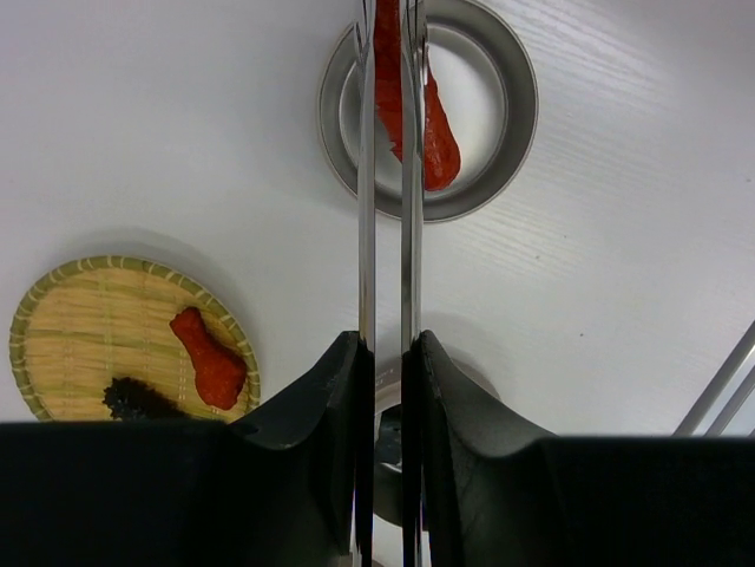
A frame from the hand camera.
> What's the range from the camera to the yellow woven plate located at (x=72, y=343)?
12.9 in
> left or right to line up w/ the round steel lunch box tin located at (x=514, y=112)?
right
> How far ahead, along the approach direction, is the round steel lunch box tin located at (x=514, y=112) from the gripper fingers?
6.4 in
> In this wrist-cam shot, is the yellow woven plate located at (x=72, y=343) on the left or the right side of the fingers?
left
